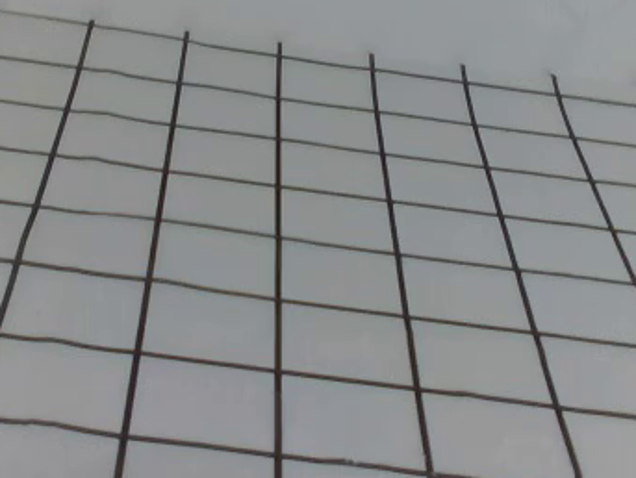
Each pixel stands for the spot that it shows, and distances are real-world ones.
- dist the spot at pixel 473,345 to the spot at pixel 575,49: 9.7 inches
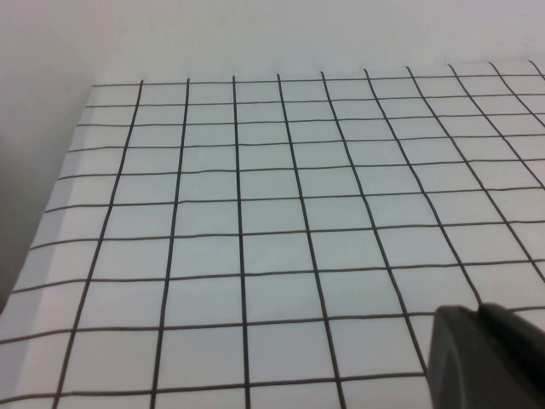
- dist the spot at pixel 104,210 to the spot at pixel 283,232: 5.7 inches
